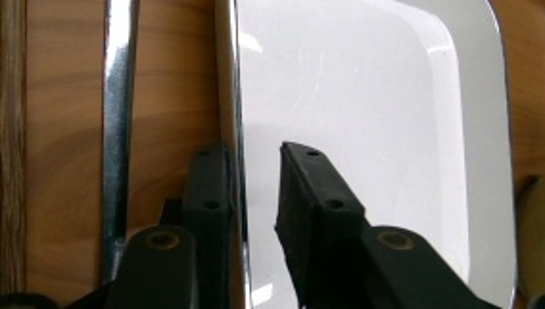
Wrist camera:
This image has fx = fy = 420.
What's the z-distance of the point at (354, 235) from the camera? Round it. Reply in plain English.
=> I'd say 3 in.
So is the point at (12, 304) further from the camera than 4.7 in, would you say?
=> No.
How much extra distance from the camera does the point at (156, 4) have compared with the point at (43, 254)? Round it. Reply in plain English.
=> By about 1 in.
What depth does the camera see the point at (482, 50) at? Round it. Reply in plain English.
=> Maybe 8 in.
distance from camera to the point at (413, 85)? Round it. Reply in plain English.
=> Roughly 7 in.
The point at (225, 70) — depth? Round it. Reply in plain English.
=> 4 in.
